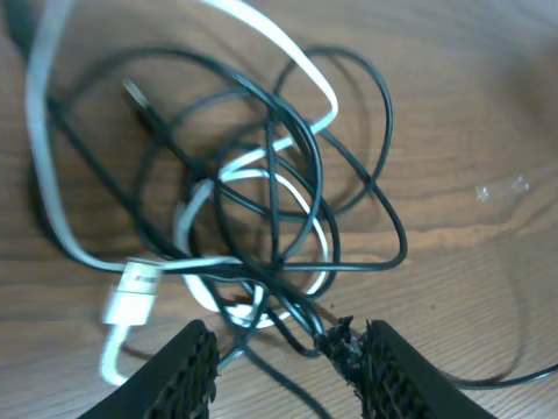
what is distance of the surface at x=154, y=281 to the camera
Roughly is fine. Reply in plain English.
The camera is separated from the surface at x=154, y=281 by 15 cm.
Could you estimate how far the surface at x=479, y=98 is from the camera? Roughly is fine. Reply in plain English.
The distance between the lens and the surface at x=479, y=98 is 36 cm.
What's the front-to-back distance from the surface at x=15, y=199 to the surface at x=310, y=289, relative to the camera? Roughly is fine. Reply in plain English.
Behind the surface at x=15, y=199, at a greater camera distance, sits the surface at x=310, y=289, by 5 cm.
